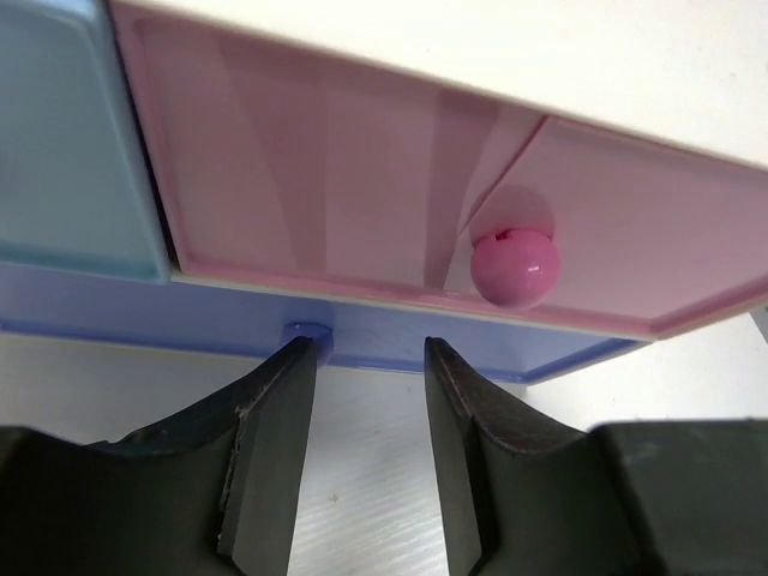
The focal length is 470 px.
Q: Depth of the blue drawer at <78, 213> from the viewer?
A: 8.8 centimetres
Q: How far should the jaws open to grab the pink knob at <516, 263>?
A: 1.8 centimetres
Q: Give the depth of the pink knob at <516, 263> relative to the camera.
A: 9.5 centimetres
